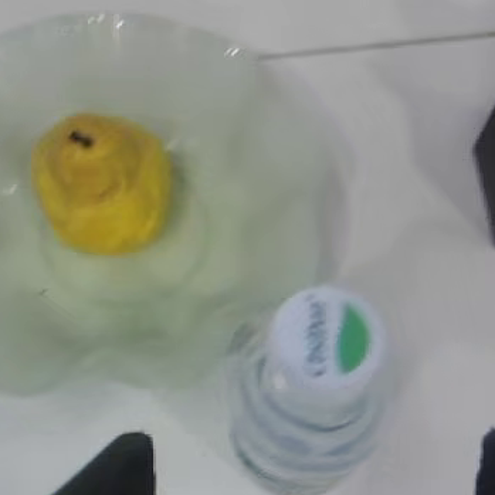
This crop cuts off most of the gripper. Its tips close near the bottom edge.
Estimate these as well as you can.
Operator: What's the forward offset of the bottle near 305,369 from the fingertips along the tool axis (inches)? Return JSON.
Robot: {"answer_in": 2.6}
